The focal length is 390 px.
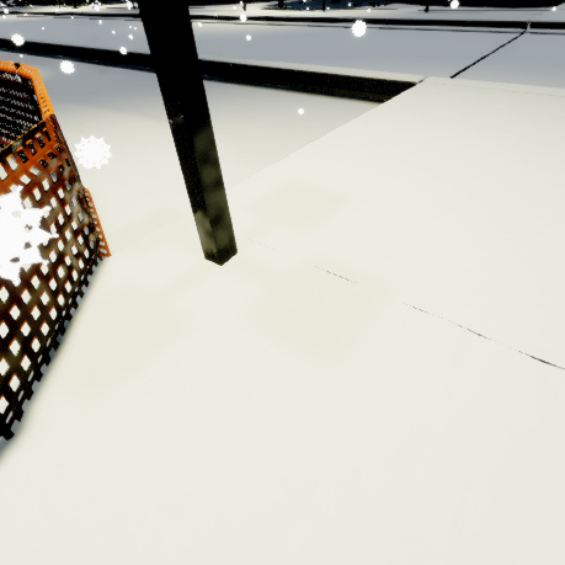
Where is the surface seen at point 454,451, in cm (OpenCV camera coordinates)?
(74, 71, 171)

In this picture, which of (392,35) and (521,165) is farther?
(392,35)

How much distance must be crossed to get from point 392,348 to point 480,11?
1739 centimetres

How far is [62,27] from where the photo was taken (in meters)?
20.1

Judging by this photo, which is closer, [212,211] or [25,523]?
[25,523]

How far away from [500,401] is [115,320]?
2.19 metres

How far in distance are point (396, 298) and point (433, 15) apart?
1640cm

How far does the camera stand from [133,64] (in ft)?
36.1

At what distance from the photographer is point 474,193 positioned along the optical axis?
328 cm

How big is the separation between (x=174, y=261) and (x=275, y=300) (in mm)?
903

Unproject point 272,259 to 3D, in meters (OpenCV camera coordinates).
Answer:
(-0.06, -0.18, 2.87)

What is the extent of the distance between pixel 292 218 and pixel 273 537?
2248 millimetres

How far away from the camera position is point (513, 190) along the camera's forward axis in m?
3.29

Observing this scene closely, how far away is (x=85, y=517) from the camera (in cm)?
171

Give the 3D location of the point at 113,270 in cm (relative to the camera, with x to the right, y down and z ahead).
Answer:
(-121, -11, 295)

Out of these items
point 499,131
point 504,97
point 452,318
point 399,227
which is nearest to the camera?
point 452,318

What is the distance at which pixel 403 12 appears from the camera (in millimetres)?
15025

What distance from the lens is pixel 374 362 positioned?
2082mm

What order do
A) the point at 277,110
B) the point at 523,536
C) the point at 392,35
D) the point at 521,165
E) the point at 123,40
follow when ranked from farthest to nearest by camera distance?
the point at 123,40 → the point at 392,35 → the point at 277,110 → the point at 521,165 → the point at 523,536

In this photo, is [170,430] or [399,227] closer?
[170,430]

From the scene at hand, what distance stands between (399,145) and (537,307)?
2.59m

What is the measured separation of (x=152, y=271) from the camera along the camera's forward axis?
9.49ft

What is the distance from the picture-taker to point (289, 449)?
1.80m
